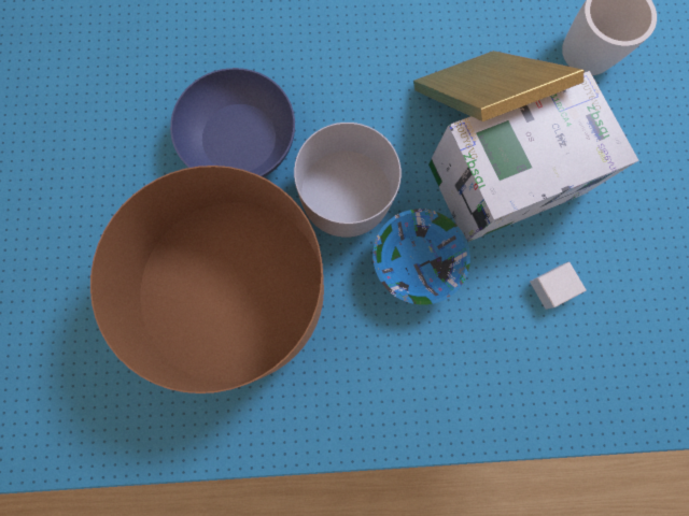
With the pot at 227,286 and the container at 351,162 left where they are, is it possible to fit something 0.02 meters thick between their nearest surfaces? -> No
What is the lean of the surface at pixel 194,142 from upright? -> 53°
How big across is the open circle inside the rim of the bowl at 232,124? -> 0.12 meters
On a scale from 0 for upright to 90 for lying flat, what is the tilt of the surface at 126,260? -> 0°
